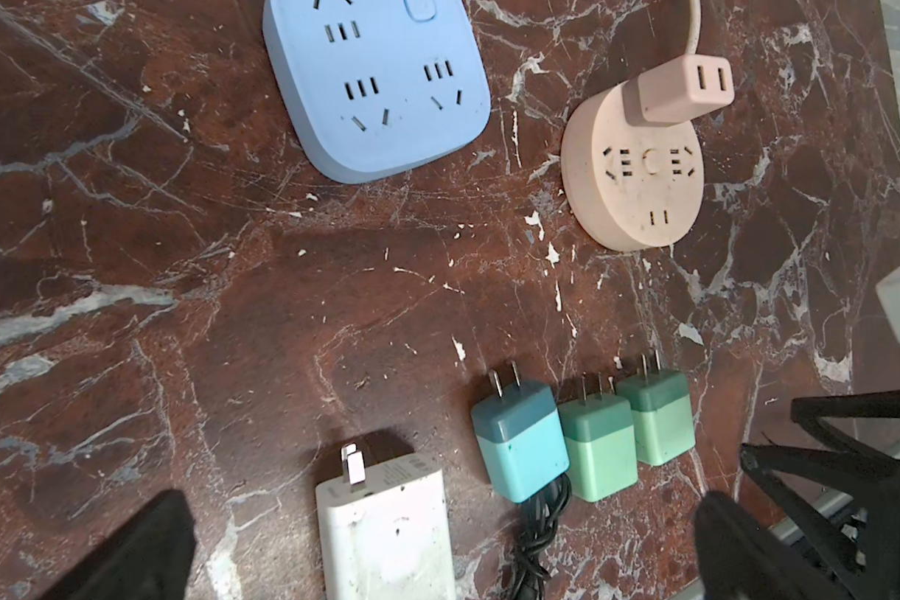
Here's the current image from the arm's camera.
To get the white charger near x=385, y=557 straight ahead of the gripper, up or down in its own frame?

down

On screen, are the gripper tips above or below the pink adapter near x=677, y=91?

below

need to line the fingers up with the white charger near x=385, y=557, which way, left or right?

left

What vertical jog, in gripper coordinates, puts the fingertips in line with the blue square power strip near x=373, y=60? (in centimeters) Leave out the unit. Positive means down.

-5.4

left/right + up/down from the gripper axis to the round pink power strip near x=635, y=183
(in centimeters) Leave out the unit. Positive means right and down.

[11.7, 2.0]

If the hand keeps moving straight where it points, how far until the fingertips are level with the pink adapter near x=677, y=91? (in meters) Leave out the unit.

0.215

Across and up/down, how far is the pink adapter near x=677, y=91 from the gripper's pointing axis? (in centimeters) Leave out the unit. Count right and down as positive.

[12.8, -3.4]

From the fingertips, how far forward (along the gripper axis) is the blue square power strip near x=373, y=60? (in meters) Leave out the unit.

0.180

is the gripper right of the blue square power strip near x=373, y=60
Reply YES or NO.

YES

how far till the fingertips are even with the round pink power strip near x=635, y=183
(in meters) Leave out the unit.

0.225

